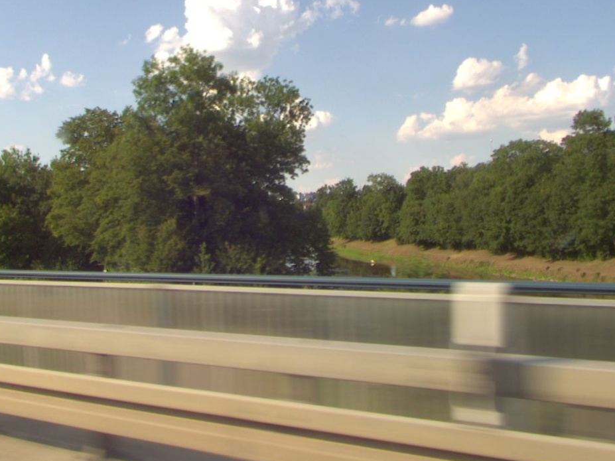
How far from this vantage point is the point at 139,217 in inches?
1877

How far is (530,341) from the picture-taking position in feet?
12.5

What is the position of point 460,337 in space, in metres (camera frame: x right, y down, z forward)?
(0.85, 0.59, 3.89)

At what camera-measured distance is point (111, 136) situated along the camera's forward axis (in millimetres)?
56834

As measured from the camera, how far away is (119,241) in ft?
172

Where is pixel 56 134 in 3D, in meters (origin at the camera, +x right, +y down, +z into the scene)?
(-23.64, -8.70, 58.75)

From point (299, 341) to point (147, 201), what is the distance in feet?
150

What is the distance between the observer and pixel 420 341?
3997 mm

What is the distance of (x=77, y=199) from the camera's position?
55143 millimetres

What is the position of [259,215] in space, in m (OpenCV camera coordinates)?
(-3.84, -1.10, 51.03)

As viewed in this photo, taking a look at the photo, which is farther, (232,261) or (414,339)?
(232,261)

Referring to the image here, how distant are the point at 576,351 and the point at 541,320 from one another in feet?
0.74

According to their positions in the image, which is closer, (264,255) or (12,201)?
(264,255)

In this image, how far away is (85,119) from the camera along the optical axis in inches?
2297

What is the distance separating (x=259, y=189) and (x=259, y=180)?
6.41 ft

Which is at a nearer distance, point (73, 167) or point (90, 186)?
point (90, 186)

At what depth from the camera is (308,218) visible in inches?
2635

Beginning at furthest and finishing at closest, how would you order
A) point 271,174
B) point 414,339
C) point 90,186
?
point 271,174, point 90,186, point 414,339

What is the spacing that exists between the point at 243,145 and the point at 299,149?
57.1 ft

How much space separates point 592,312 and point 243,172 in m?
48.2

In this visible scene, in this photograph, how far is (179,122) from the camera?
46637mm

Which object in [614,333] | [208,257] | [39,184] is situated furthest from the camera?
[39,184]

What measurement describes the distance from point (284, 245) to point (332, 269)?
1349 centimetres
